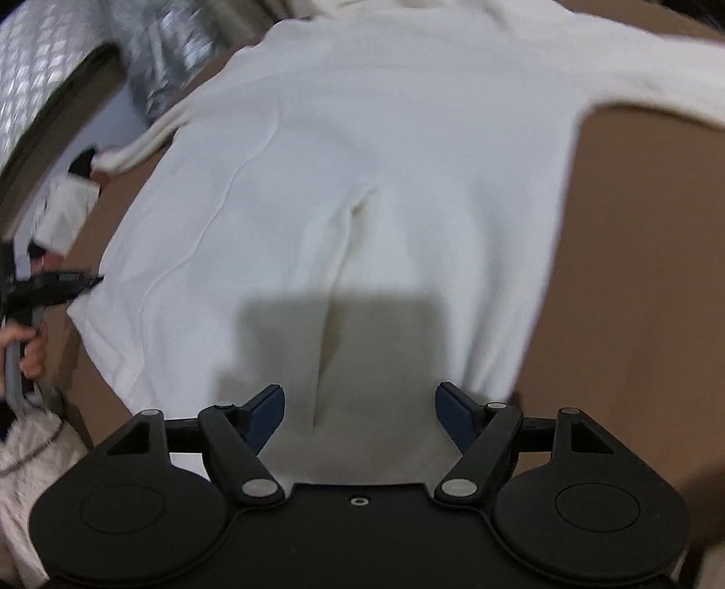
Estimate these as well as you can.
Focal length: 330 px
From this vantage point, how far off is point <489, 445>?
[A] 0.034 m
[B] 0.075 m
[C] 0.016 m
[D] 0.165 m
B
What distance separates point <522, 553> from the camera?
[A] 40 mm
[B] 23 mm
A
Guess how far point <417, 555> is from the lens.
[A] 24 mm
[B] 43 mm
B
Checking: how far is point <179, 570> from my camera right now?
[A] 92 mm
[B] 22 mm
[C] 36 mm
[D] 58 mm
C
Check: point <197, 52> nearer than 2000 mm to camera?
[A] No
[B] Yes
B
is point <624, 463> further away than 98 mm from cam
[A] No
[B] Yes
A
